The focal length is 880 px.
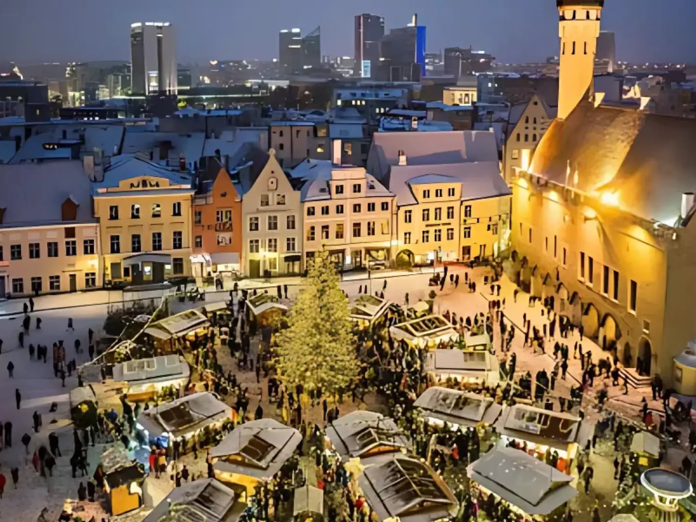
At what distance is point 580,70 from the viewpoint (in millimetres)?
65053

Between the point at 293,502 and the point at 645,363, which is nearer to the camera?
the point at 293,502

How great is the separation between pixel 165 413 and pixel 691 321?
2570 cm

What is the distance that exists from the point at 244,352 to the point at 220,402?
31.8 feet

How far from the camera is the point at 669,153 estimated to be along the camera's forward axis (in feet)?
154

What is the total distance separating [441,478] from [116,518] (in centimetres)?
1112

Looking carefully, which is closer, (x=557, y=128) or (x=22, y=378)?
(x=22, y=378)

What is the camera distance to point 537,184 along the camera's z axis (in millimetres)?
61675

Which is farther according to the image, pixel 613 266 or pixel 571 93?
pixel 571 93

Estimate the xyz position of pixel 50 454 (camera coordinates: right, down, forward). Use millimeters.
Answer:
(-11591, 7561, 34849)

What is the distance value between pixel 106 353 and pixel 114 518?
15067 millimetres

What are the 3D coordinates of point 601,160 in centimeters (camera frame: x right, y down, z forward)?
(1554, -616, 5376)

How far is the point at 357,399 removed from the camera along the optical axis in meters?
40.2

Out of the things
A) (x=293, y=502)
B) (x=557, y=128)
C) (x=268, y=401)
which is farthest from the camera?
(x=557, y=128)

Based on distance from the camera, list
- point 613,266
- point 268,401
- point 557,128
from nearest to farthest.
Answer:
point 268,401
point 613,266
point 557,128

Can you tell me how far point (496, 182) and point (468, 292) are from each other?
46.7ft

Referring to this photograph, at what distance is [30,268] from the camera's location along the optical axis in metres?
58.4

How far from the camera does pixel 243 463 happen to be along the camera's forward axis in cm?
3126

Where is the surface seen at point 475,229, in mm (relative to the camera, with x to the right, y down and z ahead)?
(9960, -2475, 68722)

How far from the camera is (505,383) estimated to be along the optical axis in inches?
1635

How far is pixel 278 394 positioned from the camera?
4087 cm

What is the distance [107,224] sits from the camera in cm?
5991

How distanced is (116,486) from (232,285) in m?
31.0
